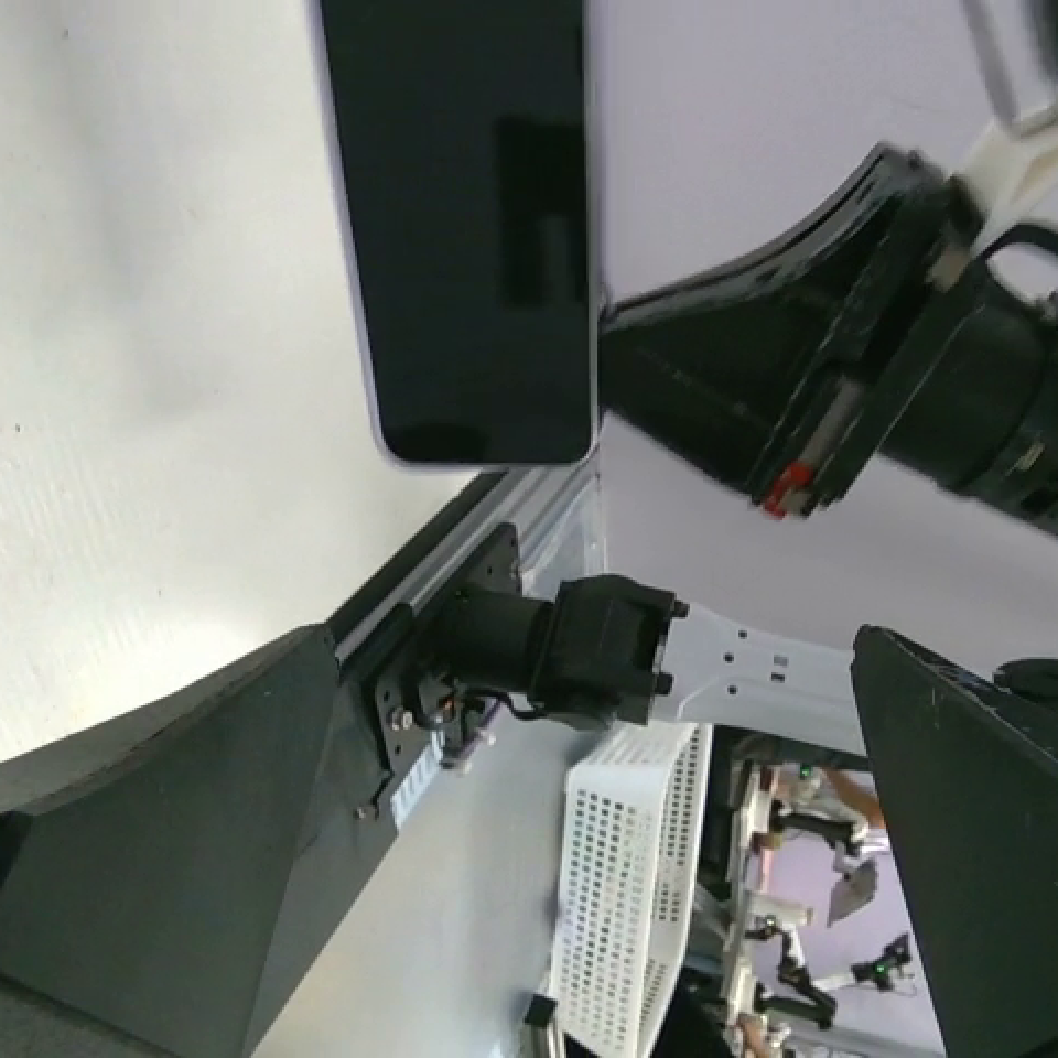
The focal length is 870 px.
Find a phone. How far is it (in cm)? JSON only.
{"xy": [457, 93], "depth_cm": 22.6}
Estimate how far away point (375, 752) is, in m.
0.489
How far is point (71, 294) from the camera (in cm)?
27.7
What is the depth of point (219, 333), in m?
0.342
